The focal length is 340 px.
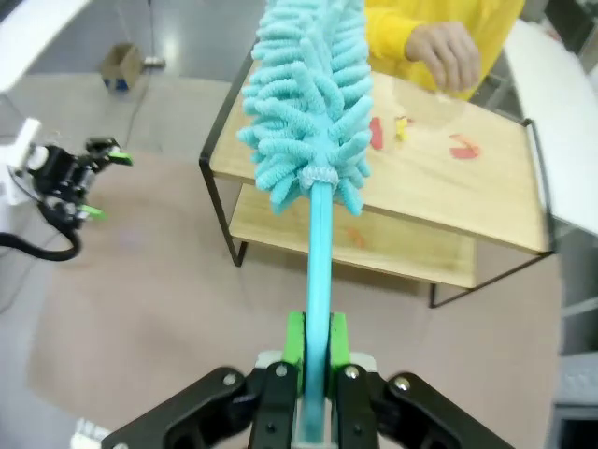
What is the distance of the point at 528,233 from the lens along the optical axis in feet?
0.966

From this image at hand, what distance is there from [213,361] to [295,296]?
0.193 m

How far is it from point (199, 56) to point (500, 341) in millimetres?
1436

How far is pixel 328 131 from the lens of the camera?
15.6 centimetres

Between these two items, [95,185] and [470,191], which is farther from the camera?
[95,185]

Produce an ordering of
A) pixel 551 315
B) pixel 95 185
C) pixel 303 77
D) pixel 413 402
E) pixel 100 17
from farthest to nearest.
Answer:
pixel 100 17, pixel 95 185, pixel 551 315, pixel 303 77, pixel 413 402

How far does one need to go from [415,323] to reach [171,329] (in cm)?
45.2

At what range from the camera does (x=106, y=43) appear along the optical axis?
52.20 inches

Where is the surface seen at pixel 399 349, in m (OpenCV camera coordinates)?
(0.189, 0.203, 0.562)

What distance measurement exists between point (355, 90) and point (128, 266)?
64.0 cm

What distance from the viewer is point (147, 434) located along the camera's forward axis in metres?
0.081

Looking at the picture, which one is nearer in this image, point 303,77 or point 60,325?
point 303,77

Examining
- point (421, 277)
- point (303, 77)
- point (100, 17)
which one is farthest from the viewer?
point (100, 17)

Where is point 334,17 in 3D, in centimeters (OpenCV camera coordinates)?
(2.2, -11.5, 15.6)

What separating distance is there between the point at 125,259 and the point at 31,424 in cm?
48.5

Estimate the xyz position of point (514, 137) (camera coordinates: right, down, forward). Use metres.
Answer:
(0.260, -0.113, 0.332)

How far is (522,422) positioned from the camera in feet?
1.574

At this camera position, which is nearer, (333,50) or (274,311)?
(333,50)

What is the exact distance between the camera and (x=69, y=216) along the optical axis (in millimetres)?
445

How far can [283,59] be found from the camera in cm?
15.7

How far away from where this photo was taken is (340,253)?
46.8 centimetres

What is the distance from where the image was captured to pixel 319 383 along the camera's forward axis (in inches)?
5.48

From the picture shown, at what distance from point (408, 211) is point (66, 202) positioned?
0.469 metres
